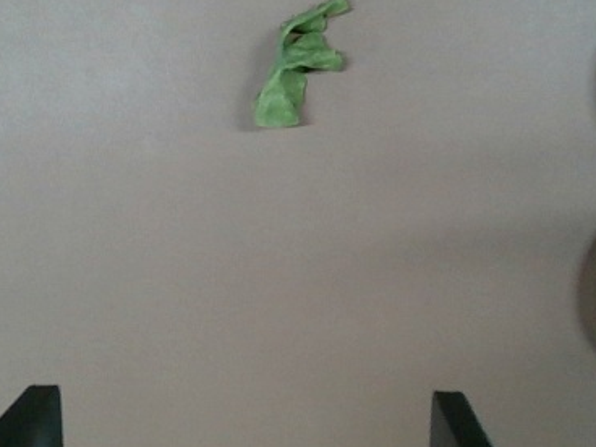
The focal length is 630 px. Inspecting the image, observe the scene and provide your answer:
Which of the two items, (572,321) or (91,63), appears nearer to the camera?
(91,63)

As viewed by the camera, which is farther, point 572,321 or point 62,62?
point 572,321

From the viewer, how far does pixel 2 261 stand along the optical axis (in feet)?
2.07

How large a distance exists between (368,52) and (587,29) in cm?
21.0

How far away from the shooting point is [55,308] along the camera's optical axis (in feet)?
2.11

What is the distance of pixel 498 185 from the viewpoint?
2.039 ft

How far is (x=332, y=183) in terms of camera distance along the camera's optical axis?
61.9cm

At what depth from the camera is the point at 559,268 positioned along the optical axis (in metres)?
0.64

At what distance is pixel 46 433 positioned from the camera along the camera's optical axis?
0.15m

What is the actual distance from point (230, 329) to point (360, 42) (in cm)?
31.4

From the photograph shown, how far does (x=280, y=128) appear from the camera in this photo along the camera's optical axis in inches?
23.92

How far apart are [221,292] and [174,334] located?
0.219 feet

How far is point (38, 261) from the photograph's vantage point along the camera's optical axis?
0.63 metres

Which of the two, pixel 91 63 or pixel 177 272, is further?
pixel 177 272

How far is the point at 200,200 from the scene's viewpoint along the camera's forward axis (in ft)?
2.04

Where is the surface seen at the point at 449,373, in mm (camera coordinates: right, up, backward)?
(156, -154, -661)

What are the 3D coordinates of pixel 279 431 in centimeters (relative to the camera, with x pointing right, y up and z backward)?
(-2.0, -21.8, -67.2)

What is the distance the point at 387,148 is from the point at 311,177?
0.261ft

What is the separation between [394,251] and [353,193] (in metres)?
0.07

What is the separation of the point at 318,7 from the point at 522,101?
0.22 m

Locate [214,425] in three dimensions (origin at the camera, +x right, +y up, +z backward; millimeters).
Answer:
(-88, -211, -670)
